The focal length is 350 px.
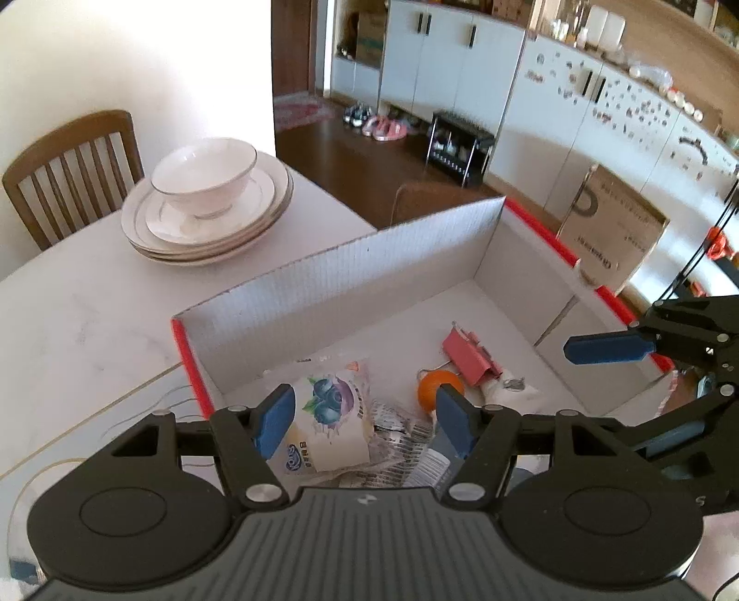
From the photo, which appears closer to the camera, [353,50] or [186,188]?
[186,188]

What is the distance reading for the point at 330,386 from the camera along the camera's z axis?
22.5 cm

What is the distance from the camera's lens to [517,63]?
4.283 feet

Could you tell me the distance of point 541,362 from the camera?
30.4 centimetres

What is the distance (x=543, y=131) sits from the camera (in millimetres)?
1425

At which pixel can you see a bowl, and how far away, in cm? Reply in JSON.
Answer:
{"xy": [206, 178], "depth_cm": 32.6}

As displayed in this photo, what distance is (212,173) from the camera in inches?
12.91

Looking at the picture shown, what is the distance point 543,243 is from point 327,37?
2.912m

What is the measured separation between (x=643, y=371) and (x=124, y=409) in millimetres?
432

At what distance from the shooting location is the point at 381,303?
29.6 cm

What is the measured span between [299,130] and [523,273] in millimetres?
2329

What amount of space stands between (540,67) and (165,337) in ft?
6.064

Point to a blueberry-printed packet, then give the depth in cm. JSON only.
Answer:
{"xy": [330, 423], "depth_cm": 20.9}

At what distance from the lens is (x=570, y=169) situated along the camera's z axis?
1415 millimetres

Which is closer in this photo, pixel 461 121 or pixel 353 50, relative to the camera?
pixel 461 121

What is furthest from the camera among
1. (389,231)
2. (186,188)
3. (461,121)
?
(461,121)

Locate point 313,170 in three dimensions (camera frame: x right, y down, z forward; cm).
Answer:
(-30.4, -78.8, 186.7)

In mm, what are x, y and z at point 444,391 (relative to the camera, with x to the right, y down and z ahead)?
(30, 32, 128)

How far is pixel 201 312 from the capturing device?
0.610ft

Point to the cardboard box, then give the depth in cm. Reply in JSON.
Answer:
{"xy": [351, 264], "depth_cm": 23.6}
